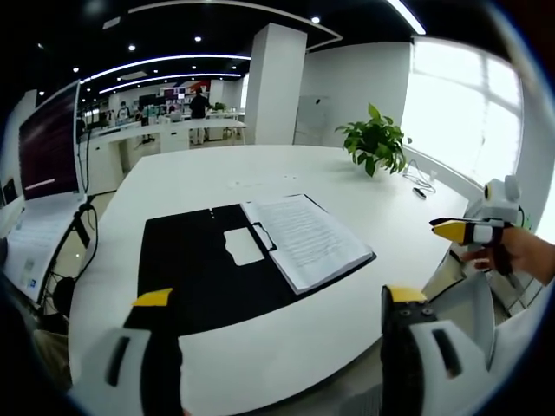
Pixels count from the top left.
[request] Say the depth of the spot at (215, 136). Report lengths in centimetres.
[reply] Along the camera's viewing axis, the spot at (215, 136) is 463.9 centimetres out.
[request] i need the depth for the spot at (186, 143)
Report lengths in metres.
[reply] The spot at (186, 143) has a depth from the camera of 2.024 metres.
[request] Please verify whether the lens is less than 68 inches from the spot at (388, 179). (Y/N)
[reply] Y.
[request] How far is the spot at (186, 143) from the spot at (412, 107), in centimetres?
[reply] The Euclidean distance from the spot at (186, 143) to the spot at (412, 107) measures 305.6 centimetres.
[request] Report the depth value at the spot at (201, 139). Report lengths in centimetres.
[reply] The distance from the camera to the spot at (201, 139) is 429.9 centimetres.
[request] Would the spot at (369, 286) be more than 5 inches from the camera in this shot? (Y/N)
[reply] Y.
